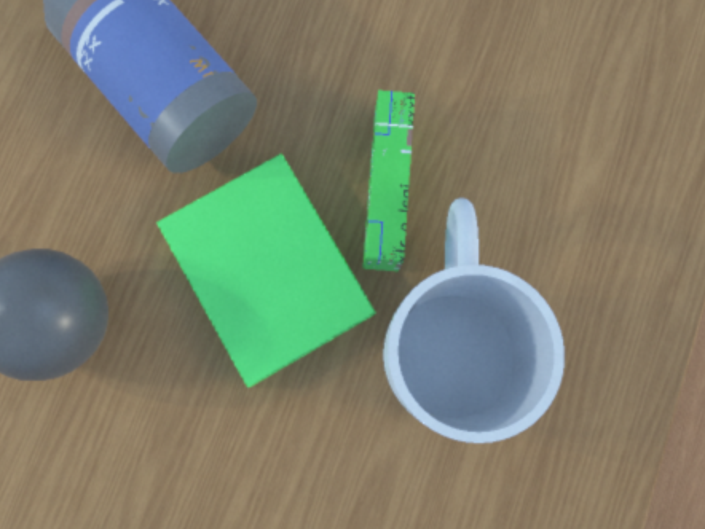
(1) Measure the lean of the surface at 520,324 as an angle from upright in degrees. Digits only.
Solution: 3
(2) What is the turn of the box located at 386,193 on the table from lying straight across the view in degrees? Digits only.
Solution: 86
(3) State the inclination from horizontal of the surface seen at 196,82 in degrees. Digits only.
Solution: 16
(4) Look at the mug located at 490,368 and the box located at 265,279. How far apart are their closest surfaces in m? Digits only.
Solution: 0.01
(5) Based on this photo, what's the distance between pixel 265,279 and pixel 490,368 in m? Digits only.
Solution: 0.13
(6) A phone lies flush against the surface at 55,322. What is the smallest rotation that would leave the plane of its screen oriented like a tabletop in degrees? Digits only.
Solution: 37
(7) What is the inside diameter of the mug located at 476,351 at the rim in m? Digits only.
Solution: 0.07
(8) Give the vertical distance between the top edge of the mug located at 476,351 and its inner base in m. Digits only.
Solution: 0.07
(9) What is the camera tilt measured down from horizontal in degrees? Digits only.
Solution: 81
